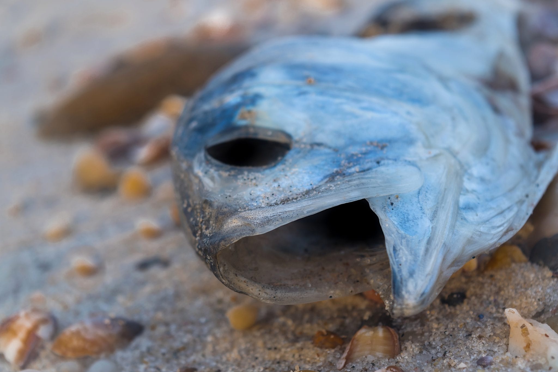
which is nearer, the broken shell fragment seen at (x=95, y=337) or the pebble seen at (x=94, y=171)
broken shell fragment

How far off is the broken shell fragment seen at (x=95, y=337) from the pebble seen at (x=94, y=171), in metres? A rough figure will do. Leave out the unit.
0.04

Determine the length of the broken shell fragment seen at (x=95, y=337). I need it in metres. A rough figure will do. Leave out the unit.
0.01

